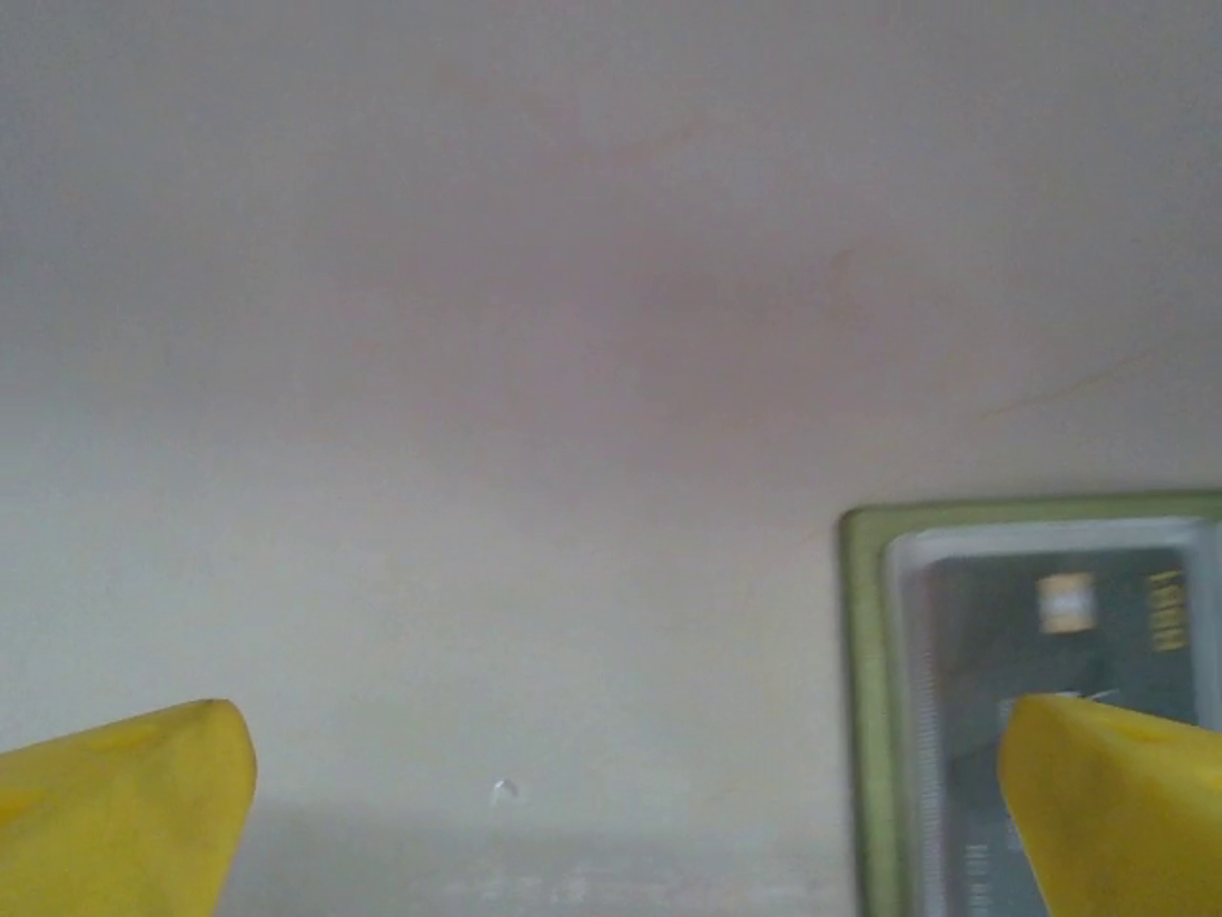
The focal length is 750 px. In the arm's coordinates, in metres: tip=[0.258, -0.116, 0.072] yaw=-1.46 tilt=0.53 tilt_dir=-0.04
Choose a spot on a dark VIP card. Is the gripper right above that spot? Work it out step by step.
Dark VIP card: at (1075, 621)
Going straight down, the gripper lands at: (598, 650)
Error right in the image ≈ 0.097 m
Error up in the image ≈ 0.005 m
Image right, in the arm's axes = (cos(yaw), sin(yaw)) = (cos(-1.46), sin(-1.46)) = (0.111, -0.994)
Image up, in the arm's axes = (-sin(yaw), cos(yaw)) = (0.994, 0.111)
Move = error right × image right + error up × image up = 0.097 × (0.111, -0.994) + 0.005 × (0.994, 0.111) = (0.016, -0.096) m
Target = tip + move = (0.258, -0.116) + (0.016, -0.096) = (0.274, -0.212) m
Distance to move = √(0.016² + (-0.096)²) = 0.097 m
Lined up (within 0.02 m)? 0.097 ≥ 0.02, so no
